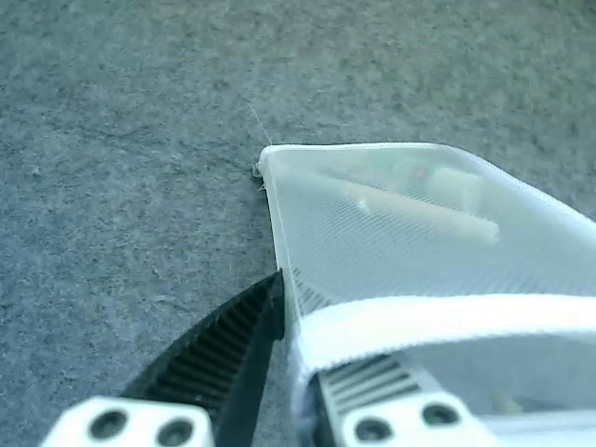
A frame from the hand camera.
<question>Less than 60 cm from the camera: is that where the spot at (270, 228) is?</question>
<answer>Yes.</answer>
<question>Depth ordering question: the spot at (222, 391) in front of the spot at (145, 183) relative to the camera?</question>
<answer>Yes.</answer>
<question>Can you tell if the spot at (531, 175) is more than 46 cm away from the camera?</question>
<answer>No.</answer>
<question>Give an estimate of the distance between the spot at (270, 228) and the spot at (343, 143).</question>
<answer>7.6 cm.</answer>
